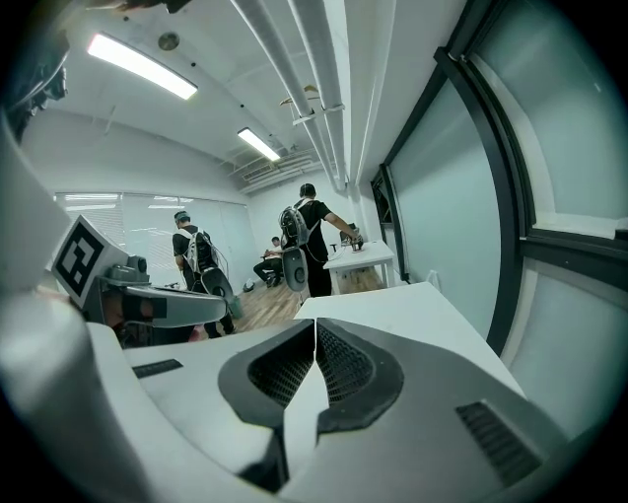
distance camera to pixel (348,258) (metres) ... 1.333
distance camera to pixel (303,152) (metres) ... 3.209
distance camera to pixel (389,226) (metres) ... 2.349
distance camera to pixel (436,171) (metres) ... 0.801
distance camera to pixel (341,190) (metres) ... 3.663
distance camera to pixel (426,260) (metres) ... 1.281
